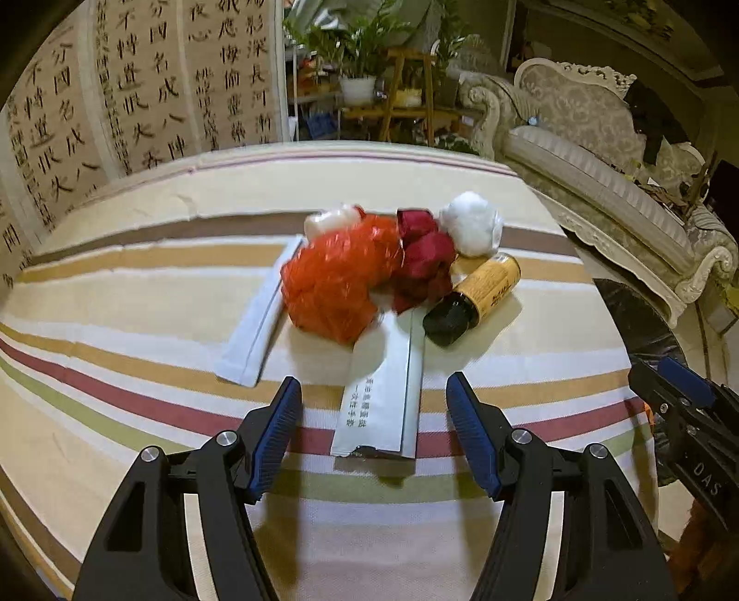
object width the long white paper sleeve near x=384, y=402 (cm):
3
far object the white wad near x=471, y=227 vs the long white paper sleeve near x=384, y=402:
white wad
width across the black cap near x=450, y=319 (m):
0.03
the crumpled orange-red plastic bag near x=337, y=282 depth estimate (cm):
12
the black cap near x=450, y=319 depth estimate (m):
0.13
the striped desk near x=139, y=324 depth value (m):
0.14
